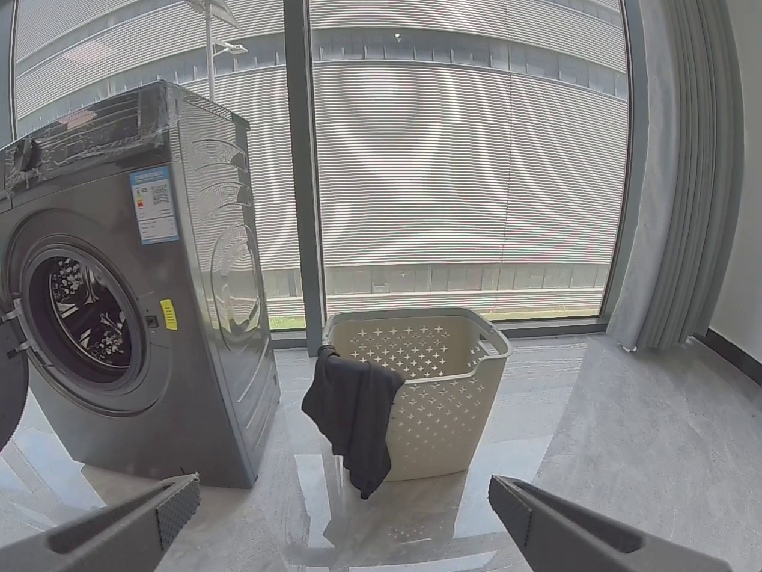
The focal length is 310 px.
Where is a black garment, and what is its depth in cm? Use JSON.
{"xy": [353, 414], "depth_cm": 54.6}
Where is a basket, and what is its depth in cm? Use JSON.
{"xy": [437, 389], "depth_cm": 57.2}
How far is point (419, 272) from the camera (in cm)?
126.2
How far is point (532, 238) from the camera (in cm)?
118.5
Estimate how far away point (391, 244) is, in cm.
121.3
